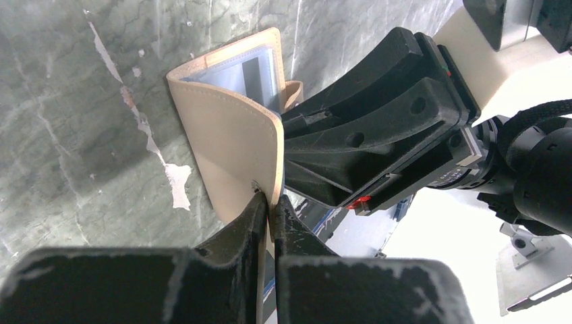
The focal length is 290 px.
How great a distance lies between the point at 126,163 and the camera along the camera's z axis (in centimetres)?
14.5

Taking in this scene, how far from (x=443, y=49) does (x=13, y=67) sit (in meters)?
0.186

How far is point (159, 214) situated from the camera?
17.3 cm

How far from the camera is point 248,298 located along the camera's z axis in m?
0.064

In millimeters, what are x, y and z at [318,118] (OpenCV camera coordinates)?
(19, -26, 168)

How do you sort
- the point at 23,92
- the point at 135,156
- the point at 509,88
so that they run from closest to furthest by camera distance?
the point at 23,92
the point at 509,88
the point at 135,156

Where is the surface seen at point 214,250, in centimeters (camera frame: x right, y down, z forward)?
(-1.9, 2.3, 7.7)

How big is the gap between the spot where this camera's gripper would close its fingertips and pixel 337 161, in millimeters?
50

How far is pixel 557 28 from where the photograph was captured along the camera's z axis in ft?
0.362

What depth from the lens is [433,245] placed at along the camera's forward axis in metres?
0.978

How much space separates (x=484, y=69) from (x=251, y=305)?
138mm

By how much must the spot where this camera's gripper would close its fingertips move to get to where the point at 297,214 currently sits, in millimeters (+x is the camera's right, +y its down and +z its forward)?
(20, 38, 171)

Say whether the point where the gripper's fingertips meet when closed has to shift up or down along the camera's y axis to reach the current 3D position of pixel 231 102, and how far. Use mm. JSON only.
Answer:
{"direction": "up", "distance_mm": 45}

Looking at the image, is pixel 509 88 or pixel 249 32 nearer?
pixel 509 88

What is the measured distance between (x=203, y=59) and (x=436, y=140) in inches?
4.97

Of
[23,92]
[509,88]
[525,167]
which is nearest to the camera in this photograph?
[23,92]

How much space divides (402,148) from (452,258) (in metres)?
0.995

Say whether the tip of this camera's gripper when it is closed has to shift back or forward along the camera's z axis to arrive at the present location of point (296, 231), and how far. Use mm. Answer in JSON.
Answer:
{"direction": "back", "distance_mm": 55}

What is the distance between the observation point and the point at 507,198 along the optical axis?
21.8cm

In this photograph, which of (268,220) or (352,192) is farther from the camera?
(352,192)

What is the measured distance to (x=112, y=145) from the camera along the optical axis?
136mm

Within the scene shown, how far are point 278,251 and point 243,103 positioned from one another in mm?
71

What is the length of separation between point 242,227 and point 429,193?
1.093 meters

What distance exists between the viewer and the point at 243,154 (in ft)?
0.471

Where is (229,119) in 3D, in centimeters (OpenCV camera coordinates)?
(-2.6, -2.1, 13.5)

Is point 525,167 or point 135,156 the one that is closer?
point 135,156

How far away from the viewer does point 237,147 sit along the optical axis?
0.144 metres
